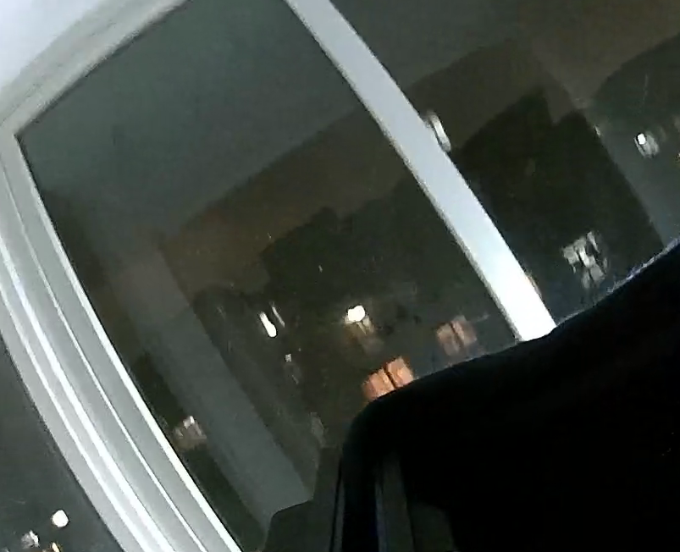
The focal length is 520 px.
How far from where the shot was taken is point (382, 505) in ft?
0.30

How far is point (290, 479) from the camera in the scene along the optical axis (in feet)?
3.35

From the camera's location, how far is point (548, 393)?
124 mm

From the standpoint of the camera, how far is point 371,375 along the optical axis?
0.99 metres

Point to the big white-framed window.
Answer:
(334, 31)

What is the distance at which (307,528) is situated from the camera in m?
0.09

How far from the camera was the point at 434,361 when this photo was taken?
3.188ft
